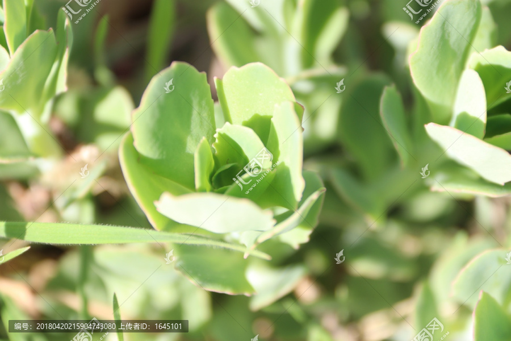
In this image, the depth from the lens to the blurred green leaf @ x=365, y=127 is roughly 252mm.
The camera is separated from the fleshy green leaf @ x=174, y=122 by 182mm.
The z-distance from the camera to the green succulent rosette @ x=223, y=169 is 183mm.
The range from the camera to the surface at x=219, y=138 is 185mm.
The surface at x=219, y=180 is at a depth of 189mm.
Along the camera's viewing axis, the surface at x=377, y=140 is 255mm out.
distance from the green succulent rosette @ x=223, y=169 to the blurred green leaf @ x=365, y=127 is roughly 90mm
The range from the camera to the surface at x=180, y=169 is 188mm.
